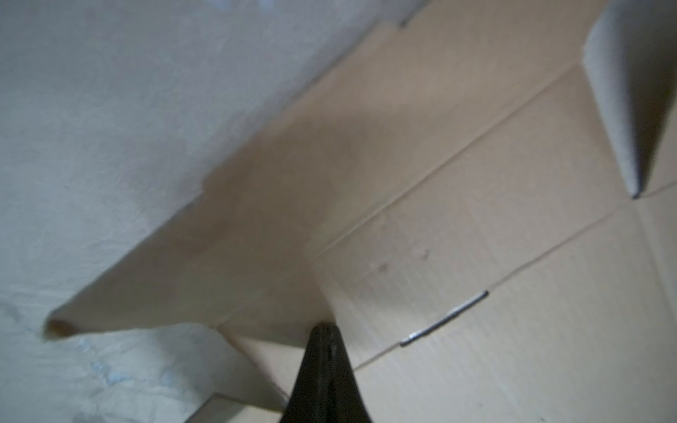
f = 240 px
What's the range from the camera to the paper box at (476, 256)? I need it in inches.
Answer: The depth is 3.4 in.
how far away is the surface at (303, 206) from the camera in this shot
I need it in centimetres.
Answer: The depth is 8.0 cm.
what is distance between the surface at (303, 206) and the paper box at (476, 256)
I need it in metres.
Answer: Around 0.065 m.
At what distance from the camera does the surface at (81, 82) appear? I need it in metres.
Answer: Depth: 0.070 m.
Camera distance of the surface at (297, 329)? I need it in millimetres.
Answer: Close to 94 mm.
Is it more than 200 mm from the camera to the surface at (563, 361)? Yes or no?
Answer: No
